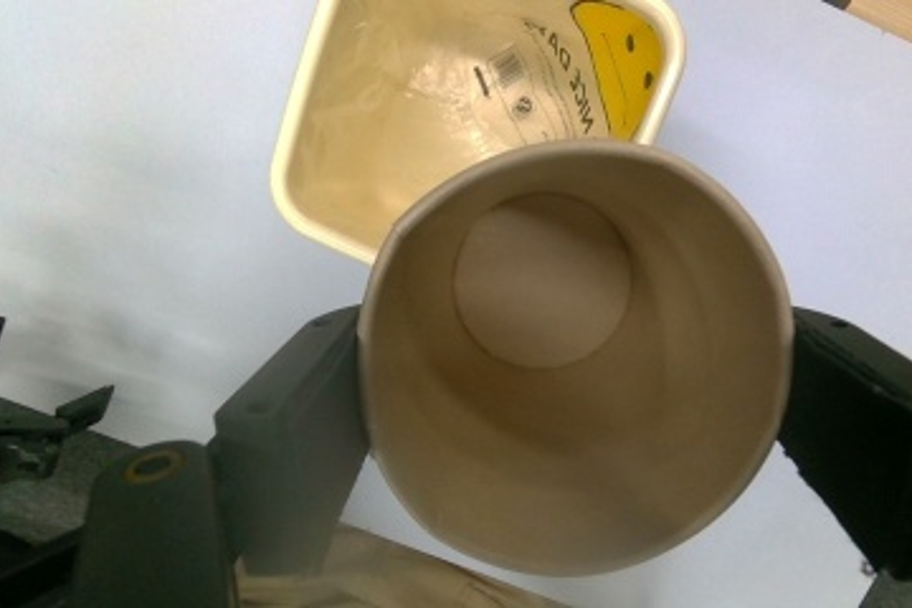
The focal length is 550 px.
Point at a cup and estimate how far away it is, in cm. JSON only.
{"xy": [573, 353], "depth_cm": 17.6}
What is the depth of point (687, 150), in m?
0.390
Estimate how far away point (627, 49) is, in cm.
27.7
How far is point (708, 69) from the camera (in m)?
0.380
